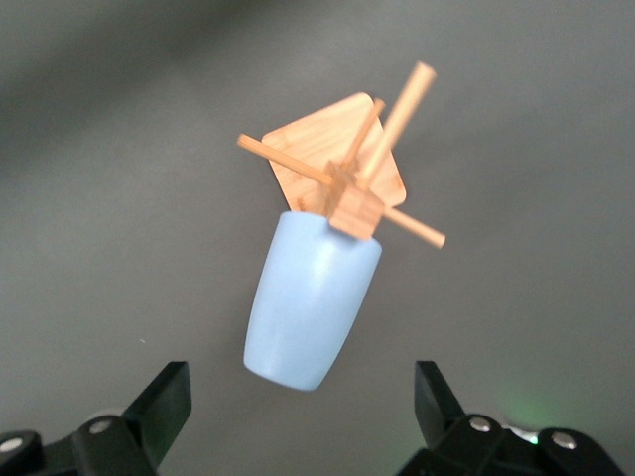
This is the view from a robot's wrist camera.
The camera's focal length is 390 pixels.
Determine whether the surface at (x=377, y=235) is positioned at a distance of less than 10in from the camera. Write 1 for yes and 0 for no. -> 0
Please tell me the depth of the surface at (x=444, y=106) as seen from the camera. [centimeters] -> 53.5cm
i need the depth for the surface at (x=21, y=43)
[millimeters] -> 512mm
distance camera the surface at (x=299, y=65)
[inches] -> 20.5in
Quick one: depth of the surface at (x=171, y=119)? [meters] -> 0.535m
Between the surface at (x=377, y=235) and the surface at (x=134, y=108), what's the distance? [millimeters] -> 390mm
